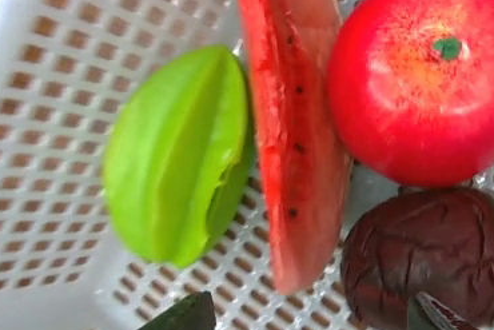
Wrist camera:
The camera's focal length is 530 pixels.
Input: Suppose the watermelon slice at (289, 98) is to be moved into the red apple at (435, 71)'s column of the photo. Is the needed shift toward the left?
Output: No.
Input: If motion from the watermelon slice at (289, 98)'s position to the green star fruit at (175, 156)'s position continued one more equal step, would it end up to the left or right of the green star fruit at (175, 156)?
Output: Left.
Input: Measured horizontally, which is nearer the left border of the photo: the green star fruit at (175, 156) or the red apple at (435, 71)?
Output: The green star fruit.
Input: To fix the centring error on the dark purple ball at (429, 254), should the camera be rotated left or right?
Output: Right.
